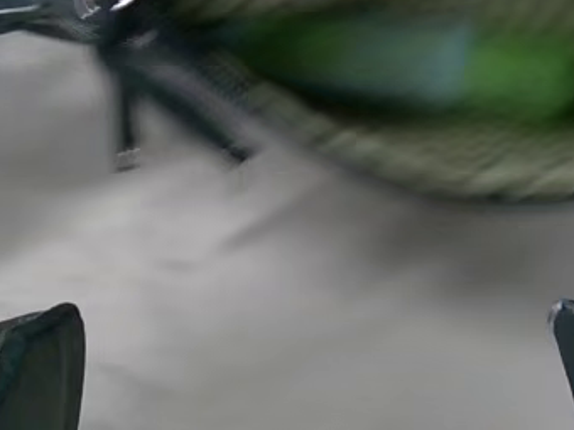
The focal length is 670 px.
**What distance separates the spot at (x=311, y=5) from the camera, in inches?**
~6.6 inches

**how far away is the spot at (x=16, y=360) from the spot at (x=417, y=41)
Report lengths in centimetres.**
~13.5 centimetres

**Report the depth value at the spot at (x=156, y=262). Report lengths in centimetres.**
~21.6 centimetres

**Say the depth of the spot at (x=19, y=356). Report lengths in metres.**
~0.072 metres

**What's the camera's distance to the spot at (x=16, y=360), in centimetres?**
~7.1 centimetres

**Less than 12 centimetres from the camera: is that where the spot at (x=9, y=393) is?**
Yes

